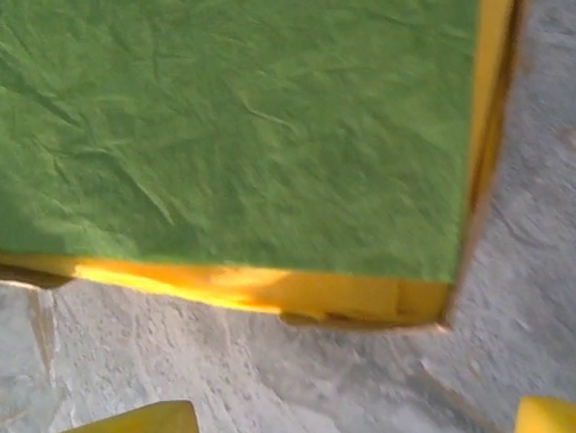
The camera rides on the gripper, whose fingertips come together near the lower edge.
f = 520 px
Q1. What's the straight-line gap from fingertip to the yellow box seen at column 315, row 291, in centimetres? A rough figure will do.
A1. 10 centimeters

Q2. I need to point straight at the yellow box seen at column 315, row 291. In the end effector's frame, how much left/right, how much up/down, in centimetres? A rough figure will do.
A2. 1 centimeter to the left and 3 centimeters down

